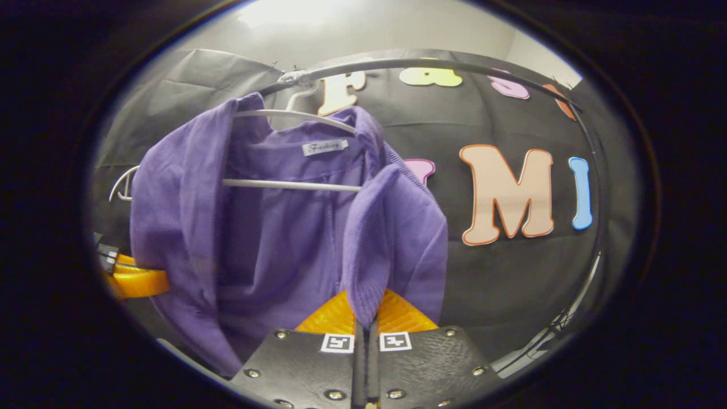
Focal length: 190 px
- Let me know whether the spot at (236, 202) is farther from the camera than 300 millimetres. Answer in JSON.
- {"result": false}
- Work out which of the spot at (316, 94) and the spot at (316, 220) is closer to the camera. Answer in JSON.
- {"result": "spot at (316, 220)"}
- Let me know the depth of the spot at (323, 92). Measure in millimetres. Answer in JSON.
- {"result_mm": 598}
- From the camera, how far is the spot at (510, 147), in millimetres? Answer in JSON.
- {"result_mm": 373}
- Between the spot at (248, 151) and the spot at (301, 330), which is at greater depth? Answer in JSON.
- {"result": "spot at (248, 151)"}
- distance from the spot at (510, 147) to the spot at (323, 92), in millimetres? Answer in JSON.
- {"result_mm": 729}
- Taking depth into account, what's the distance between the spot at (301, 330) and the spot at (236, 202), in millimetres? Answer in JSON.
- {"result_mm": 144}
